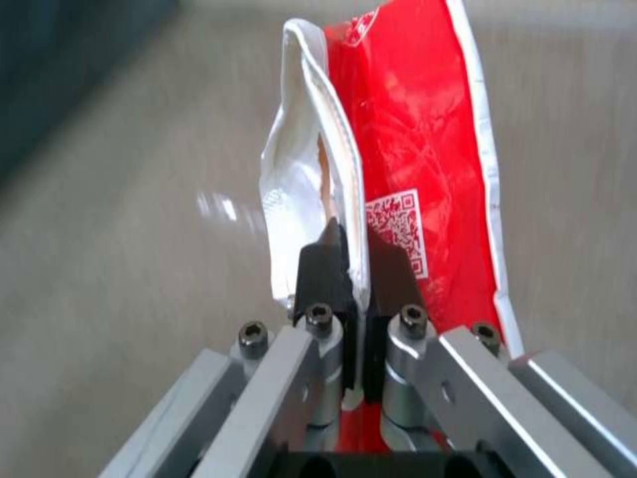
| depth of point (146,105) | 56.7 centimetres. |
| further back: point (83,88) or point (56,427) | Point (83,88). |
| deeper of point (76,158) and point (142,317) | Point (76,158). |
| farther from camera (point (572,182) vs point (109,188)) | Point (109,188). |
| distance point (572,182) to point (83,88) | 79.6 centimetres. |
